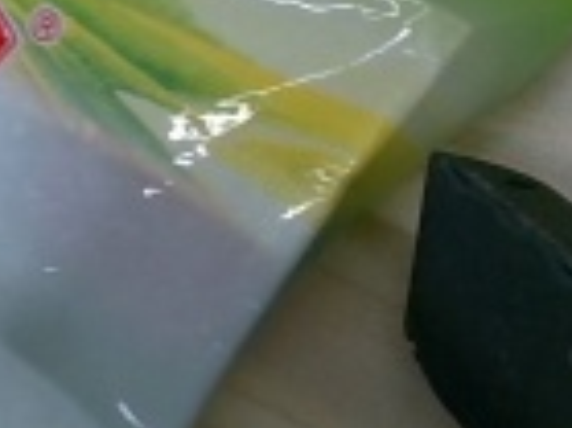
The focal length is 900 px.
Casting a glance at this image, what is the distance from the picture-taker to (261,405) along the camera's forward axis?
124 mm

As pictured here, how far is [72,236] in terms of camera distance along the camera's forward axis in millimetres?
110

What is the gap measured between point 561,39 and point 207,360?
5.9cm

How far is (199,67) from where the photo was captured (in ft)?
0.370

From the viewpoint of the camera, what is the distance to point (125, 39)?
11.4 cm

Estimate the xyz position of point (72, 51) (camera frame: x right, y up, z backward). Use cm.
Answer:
(-2.8, 2.1, -11.5)

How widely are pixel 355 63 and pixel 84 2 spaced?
0.036m

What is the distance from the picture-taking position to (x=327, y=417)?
0.123 meters

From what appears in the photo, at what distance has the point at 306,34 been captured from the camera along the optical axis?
113mm

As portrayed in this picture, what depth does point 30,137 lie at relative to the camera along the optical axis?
113 millimetres

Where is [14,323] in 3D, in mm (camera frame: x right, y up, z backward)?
(-33, -13, -106)

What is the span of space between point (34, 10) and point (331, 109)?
42 mm

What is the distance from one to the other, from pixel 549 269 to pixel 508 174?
0.014 m

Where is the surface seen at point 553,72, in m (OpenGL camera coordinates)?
(0.034, 0.019, -0.126)

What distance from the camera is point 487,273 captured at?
89 mm

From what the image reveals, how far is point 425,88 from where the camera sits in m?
0.112

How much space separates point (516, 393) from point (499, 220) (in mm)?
15

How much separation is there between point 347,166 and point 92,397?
1.59 inches
